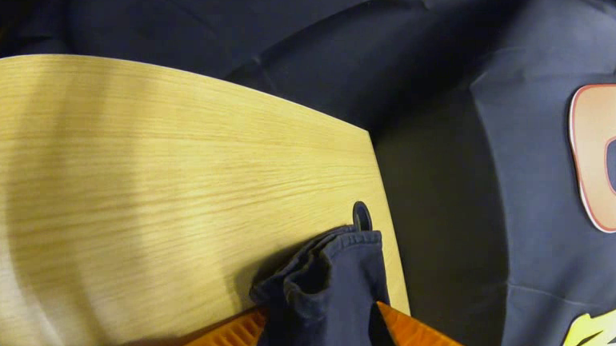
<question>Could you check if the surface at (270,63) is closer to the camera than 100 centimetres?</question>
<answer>Yes.</answer>
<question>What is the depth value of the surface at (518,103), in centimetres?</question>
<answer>27.5 centimetres.</answer>
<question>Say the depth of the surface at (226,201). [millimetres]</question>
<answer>136 millimetres.</answer>
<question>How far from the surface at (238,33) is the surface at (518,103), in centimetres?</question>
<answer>48.1 centimetres.</answer>
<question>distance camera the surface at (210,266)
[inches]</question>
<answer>4.4 inches.</answer>
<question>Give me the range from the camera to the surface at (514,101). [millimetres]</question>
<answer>278 millimetres.</answer>
